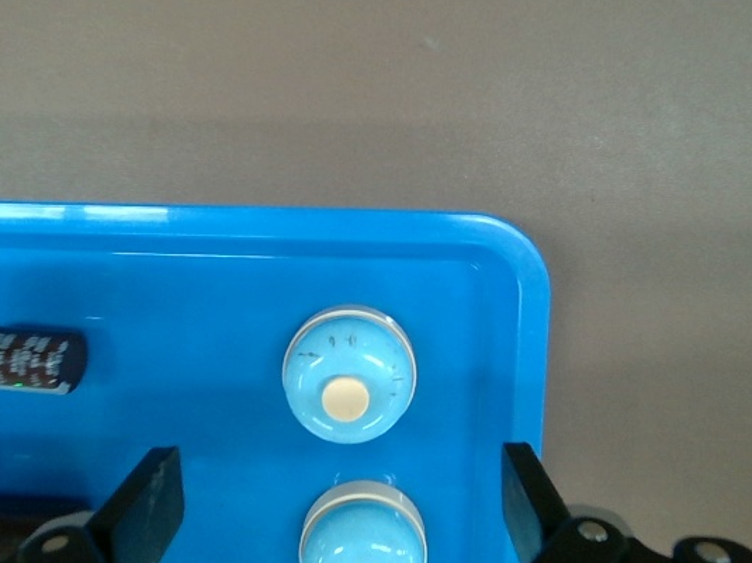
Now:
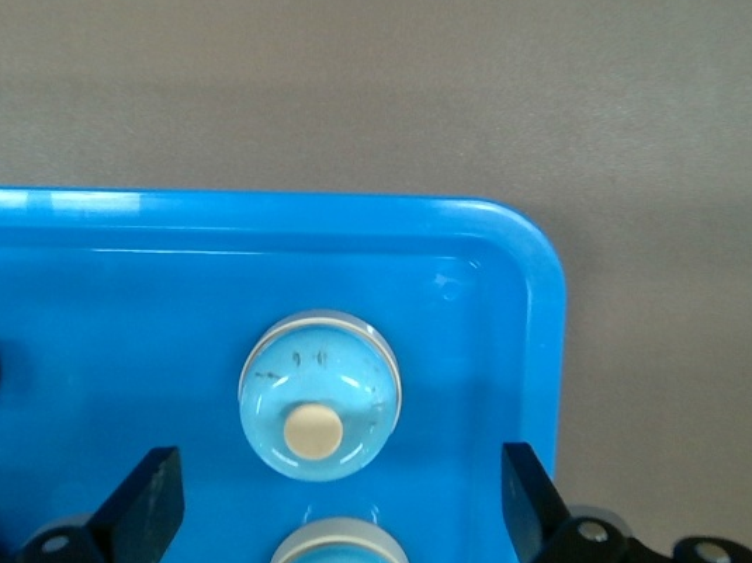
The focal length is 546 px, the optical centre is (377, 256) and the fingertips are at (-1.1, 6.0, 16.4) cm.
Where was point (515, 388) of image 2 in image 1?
[509, 373]
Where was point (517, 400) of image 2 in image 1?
[511, 384]
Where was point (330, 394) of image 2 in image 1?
[358, 369]
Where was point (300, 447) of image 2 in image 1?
[335, 411]
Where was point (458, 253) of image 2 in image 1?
[463, 258]
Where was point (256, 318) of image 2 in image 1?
[297, 310]
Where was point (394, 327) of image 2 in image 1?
[410, 320]
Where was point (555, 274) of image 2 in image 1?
[541, 275]
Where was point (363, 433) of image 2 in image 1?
[385, 402]
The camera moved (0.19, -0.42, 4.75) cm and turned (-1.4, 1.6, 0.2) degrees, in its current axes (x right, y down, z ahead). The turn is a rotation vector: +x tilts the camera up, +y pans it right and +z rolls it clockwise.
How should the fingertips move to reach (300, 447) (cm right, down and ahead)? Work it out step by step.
In image 1: (335, 411)
Lens distortion: small
Without the rotation = (335, 411) rotated by (1.4, -1.6, -0.2) degrees = (320, 397)
Disparity in y = 397 − 447 = -50 px
Pixels from centre = 397 − 256 = 141 px
Depth = (focal length × move down − pixels from centre × move ahead) ÷ disparity = (546 × (-0.42) − 141 × 4.75) ÷ (-50) = (-229.32 − 669.75) ÷ (-50) = -899.07 ÷ (-50) = 18.0 cm
Right of the camera = (x − centre x) × depth ÷ focal length = (300 − 377) × 18.0 ÷ 546 = -2.5 cm
Down from the camera = (y − centre y) × depth ÷ focal length = (447 − 256) × 18.0 ÷ 546 = 6.3 cm
From the fingertips = (right, down, depth) − fingertips = (-2.5, 6.3, 18.0) − (-1.1, 6.0, 16.4) = (-1.4, 0.3, 1.6) cm
Between the fingers? no
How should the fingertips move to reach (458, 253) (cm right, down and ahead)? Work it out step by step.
In image 1: (463, 258)
Lens distortion: small
Without the rotation = (463, 258) rotated by (1.4, -1.6, -0.2) degrees = (447, 244)
Disparity in x = 447 − 458 = -11 px
Pixels from centre = 447 − 377 = 70 px
Depth = (focal length × move right − pixels from centre × move ahead) ÷ disparity = (546 × 0.19 − 70 × 4.75) ÷ (-11) = (103.74 − 332.5) ÷ (-11) = -228.76 ÷ (-11) = 20.8 cm
Right of the camera = (x − centre x) × depth ÷ focal length = (458 − 377) × 20.8 ÷ 546 = 3.1 cm
Down from the camera = (y − centre y) × depth ÷ focal length = (253 − 256) × 20.8 ÷ 546 = -0.1 cm
From the fingertips = (right, down, depth) − fingertips = (3.1, -0.1, 20.8) − (-1.1, 6.0, 16.4) = (4.2, -6.1, 4.4) cm
Between the fingers? no
